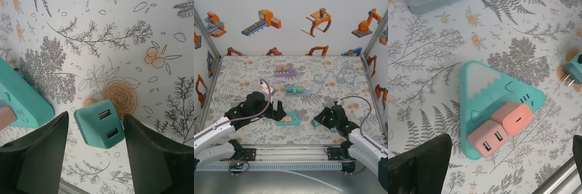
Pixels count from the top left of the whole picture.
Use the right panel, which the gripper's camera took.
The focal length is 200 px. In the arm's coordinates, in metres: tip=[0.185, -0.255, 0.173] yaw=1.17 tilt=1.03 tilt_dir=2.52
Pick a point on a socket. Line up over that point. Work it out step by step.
Socket: pixel (497, 89)
Spot straight below the gripper: (487, 138)
Offset right in the image ≈ 0.021 m
Offset up in the image ≈ 0.069 m
Image right, in the arm's axes = (cos(yaw), sin(yaw)) = (cos(1.17), sin(1.17)) = (0.390, 0.921)
Image up, in the arm's axes = (-sin(yaw), cos(yaw)) = (-0.921, 0.390)
Move = offset right · image right + offset up · image up = 0.021 · (0.390, 0.921) + 0.069 · (-0.921, 0.390) = (-0.055, 0.046) m
Goal = tip + move = (0.185, -0.255) + (-0.055, 0.046) = (0.130, -0.209) m
Length of the move = √((-0.055)² + 0.046²) = 0.072 m
Lined up before moving (within 0.02 m)? 0.072 ≥ 0.02, so no
